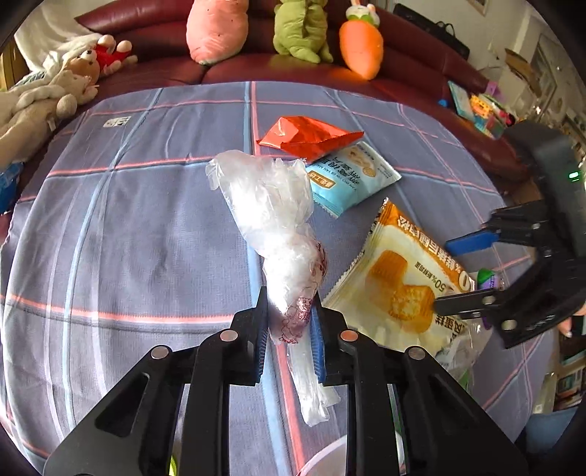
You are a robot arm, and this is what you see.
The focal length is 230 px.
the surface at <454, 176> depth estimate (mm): 305
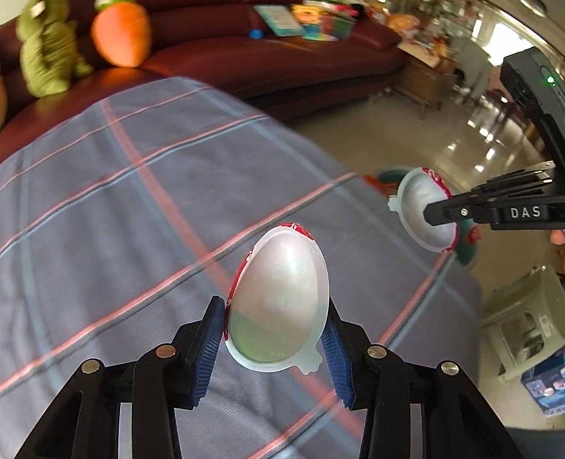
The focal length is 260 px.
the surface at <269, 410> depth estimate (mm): 140
